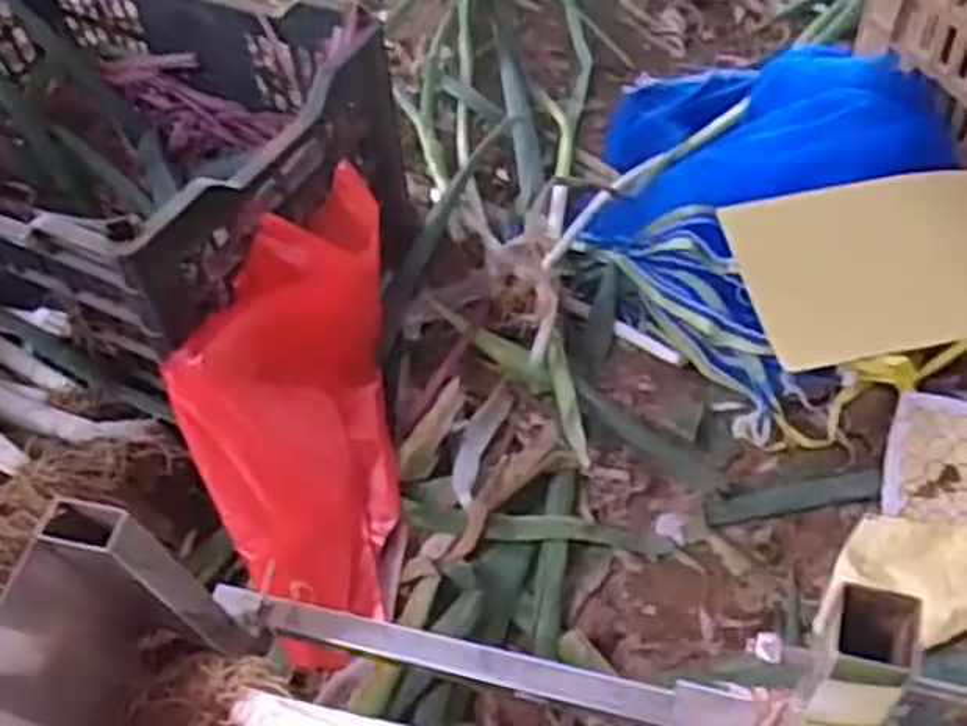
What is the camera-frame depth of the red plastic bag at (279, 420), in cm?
82.4
